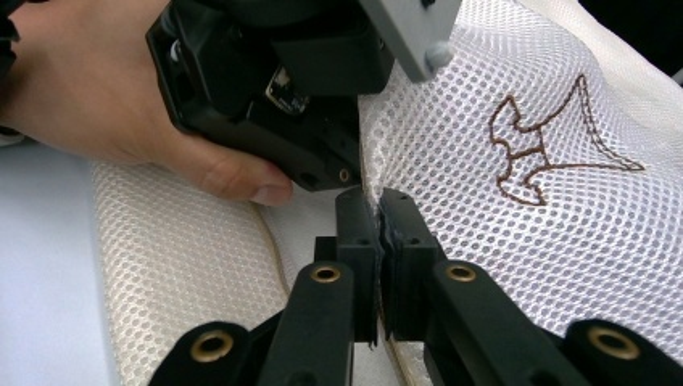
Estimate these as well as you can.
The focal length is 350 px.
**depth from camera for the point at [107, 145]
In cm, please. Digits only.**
10.3

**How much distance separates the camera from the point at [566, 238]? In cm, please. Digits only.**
14.8

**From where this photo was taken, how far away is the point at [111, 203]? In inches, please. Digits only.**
6.5

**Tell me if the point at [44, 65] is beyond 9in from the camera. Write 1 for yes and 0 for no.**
0

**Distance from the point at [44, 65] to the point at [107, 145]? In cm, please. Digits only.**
2.5

